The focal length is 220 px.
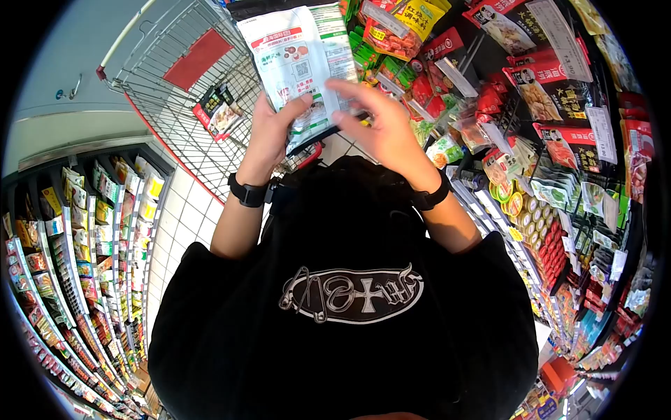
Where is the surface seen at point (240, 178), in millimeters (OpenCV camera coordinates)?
(-127, -43, 283)

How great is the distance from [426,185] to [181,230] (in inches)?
72.81

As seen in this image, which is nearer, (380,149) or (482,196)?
(380,149)

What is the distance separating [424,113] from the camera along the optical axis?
59.4cm

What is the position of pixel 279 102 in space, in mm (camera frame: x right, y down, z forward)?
(-66, -134, 243)

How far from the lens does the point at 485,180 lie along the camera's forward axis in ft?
2.123

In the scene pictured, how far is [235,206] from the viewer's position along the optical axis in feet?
1.018

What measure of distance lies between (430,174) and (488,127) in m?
0.269

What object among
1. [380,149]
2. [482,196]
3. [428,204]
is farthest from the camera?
[482,196]

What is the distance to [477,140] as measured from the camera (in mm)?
460

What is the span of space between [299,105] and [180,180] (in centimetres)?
157.1

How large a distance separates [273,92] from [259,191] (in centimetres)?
14.3

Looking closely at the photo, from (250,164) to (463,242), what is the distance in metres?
0.337

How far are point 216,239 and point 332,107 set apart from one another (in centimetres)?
27.8

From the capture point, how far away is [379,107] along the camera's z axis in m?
0.215

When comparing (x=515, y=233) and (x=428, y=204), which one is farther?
(x=515, y=233)

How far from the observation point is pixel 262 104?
0.807 feet

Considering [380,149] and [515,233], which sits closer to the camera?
[380,149]

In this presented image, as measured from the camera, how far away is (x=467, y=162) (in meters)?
0.811

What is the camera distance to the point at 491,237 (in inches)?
10.87

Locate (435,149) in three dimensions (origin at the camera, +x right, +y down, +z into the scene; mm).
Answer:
(495, -285, 919)

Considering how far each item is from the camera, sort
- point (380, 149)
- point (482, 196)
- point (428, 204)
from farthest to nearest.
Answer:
point (482, 196)
point (428, 204)
point (380, 149)

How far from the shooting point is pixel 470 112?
45.2cm
